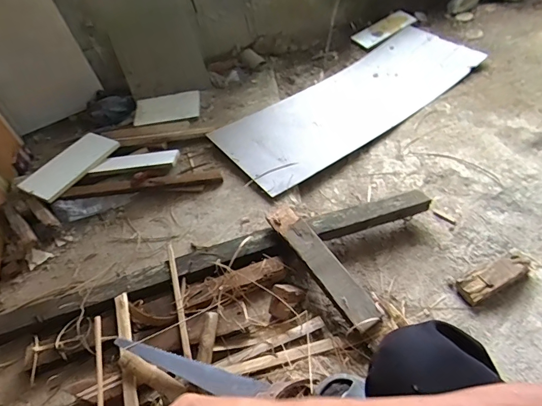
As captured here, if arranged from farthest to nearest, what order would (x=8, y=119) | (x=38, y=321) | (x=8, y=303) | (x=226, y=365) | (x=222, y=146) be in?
(x=8, y=119) > (x=222, y=146) > (x=8, y=303) > (x=38, y=321) > (x=226, y=365)

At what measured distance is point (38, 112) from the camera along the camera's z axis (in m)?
1.430

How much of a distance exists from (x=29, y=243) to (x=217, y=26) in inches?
40.30

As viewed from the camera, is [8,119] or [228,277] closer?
[228,277]

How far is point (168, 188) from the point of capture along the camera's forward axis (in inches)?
47.53

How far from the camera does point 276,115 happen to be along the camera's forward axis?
1.367 meters

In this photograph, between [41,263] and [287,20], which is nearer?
[41,263]

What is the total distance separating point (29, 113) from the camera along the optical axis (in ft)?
4.655

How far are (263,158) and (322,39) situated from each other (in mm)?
702

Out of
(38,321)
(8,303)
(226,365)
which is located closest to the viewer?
(226,365)

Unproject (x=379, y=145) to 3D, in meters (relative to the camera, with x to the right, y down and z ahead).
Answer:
(0.345, -0.181, 1.265)

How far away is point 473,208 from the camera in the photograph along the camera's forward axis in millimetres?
1052

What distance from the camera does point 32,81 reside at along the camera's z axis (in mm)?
1381

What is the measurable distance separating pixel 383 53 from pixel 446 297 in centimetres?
103.7

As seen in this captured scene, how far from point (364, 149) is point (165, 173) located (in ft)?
2.050

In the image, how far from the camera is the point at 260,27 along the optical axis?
1.603m

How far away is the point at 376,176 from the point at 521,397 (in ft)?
3.061

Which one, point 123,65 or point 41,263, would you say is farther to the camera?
point 123,65

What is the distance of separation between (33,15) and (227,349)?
1.229m

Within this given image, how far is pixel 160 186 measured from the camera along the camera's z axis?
3.962 feet

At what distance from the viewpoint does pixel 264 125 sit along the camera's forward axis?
4.378 feet

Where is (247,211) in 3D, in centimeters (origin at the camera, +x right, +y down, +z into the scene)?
(-6.5, 2.3, 110.0)

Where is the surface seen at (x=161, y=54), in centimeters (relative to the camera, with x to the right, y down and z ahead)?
(-41.2, -56.2, 150.3)
